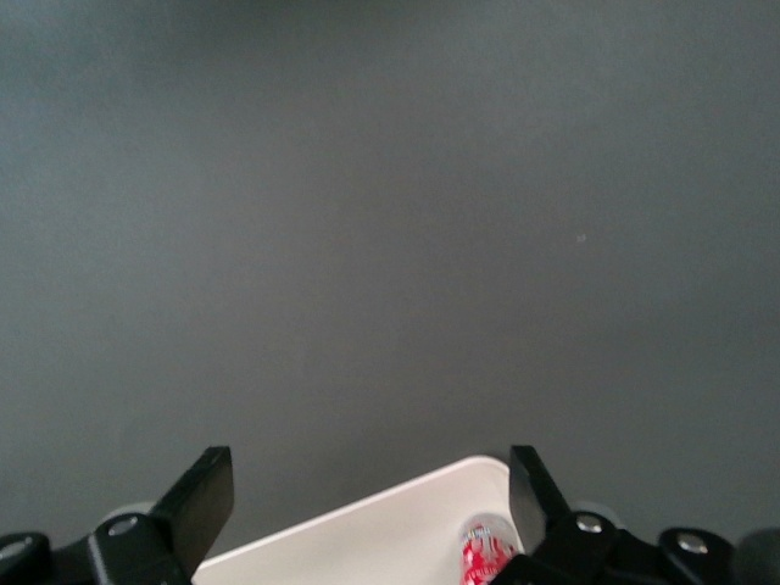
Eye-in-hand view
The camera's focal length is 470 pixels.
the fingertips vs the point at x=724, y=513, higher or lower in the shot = higher
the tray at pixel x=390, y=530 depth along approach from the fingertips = 26.1 centimeters
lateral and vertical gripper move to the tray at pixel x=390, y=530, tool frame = right: 0.4 centimeters / down: 20.6 centimeters
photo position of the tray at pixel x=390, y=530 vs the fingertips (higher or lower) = lower
